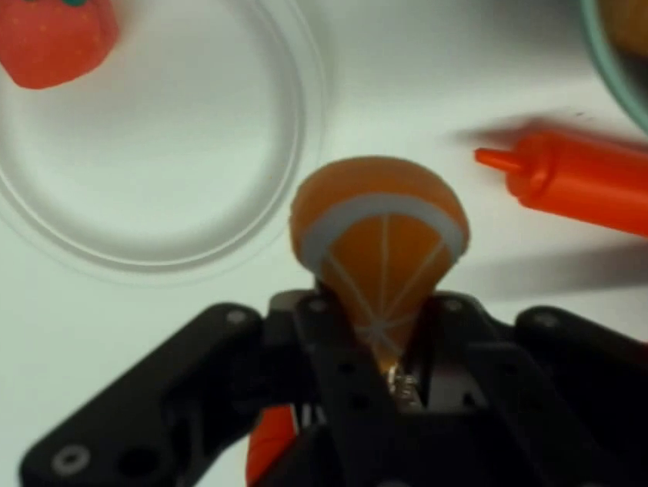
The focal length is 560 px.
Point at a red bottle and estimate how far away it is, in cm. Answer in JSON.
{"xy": [624, 187], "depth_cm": 23.8}
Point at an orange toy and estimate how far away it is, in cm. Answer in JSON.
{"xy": [379, 241], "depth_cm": 13.6}
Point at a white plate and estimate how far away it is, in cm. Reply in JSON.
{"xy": [140, 171], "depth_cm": 28.4}
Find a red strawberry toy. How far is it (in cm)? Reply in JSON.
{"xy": [50, 32], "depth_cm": 21.8}
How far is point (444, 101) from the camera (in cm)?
25.6
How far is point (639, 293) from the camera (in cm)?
28.6
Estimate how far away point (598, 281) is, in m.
0.286
